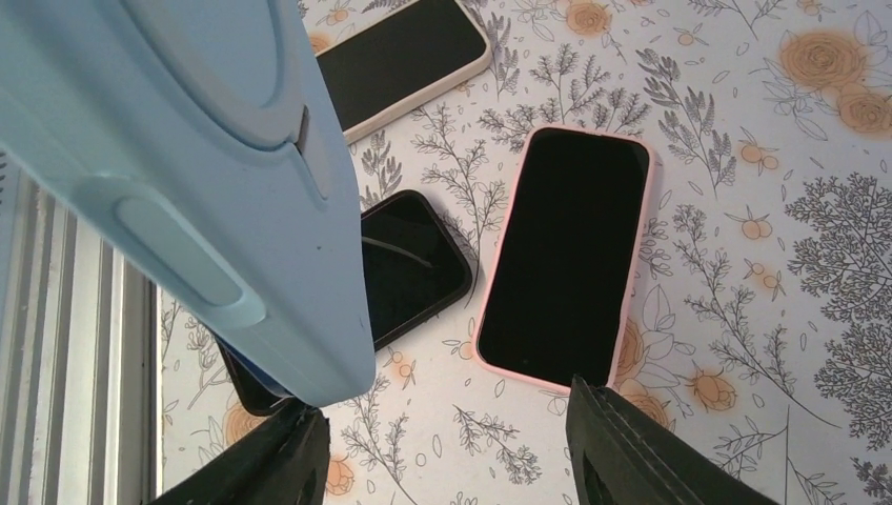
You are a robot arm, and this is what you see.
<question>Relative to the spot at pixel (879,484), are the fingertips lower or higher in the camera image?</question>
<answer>The fingertips are higher in the camera image.</answer>
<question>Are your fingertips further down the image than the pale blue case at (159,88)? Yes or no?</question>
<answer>Yes.</answer>
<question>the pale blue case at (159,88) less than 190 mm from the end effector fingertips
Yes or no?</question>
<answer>Yes.</answer>
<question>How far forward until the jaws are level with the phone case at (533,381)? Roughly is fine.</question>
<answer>Around 0.11 m forward.</answer>
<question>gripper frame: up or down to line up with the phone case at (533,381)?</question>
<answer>It's down in the gripper's frame.</answer>
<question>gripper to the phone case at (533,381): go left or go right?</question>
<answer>Right for the phone case at (533,381).</answer>
